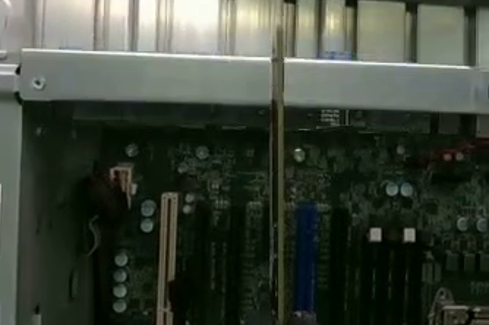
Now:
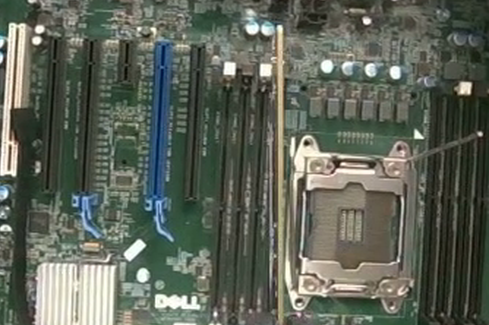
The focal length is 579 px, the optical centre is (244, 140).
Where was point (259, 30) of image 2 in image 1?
[399, 191]
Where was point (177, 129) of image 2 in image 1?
[319, 285]
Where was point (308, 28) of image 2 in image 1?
[440, 183]
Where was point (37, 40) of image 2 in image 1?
[187, 208]
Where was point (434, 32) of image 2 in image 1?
out of view
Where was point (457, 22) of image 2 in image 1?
out of view
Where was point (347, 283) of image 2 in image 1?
out of view
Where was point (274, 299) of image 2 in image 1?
out of view
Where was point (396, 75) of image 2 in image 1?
out of view
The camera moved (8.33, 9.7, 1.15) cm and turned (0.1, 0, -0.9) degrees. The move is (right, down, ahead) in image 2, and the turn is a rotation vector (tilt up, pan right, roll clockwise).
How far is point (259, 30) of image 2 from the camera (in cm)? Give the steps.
Match in image 1: (399, 191)
Lens distortion: small
Corrected for the turn = (399, 191) rotated by (-0.1, 0, 0.9) degrees = (398, 194)
Disparity in y = 194 − 30 = 164 px
Pixels from centre = 194 − 140 = 54 px
Depth = (focal length × move down − pixels from centre × move ahead) ÷ disparity = (579 × 9.7 − 54 × 1.15) ÷ 164 = (5616.3 − 62.1) ÷ 164 = 5554.2 ÷ 164 = 33.9 cm
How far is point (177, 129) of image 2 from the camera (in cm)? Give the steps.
Match in image 1: (319, 285)
Lens distortion: small
Corrected for the turn = (319, 285) rotated by (-0.1, 0, 0.9) degrees = (317, 287)
Disparity in y = 287 − 129 = 158 px
Pixels from centre = 287 − 140 = 147 px
Depth = (focal length × move down − pixels from centre × move ahead) ÷ disparity = (579 × 9.7 − 147 × 1.15) ÷ 158 = (5616.3 − 169.05) ÷ 158 = 5447.25 ÷ 158 = 34.5 cm
